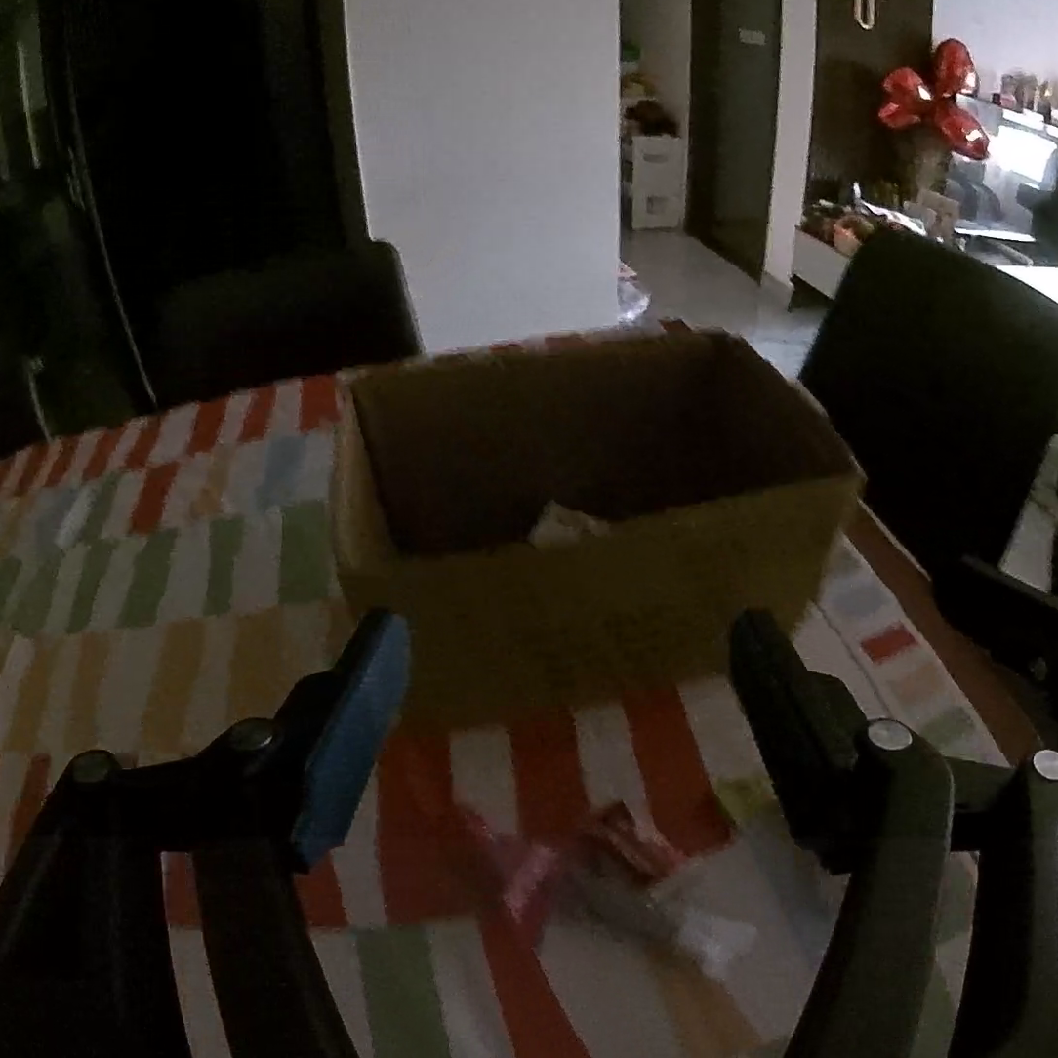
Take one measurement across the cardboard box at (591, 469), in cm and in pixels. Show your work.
Real size ~ 19.7 cm
Endpoints: (573, 342), (623, 691)
Apparent size = sqrt((623 - 573)**2 + (691 - 342)**2) = 353 px
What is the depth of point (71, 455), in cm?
53.4
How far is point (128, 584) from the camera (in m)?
0.39
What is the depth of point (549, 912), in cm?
23.0
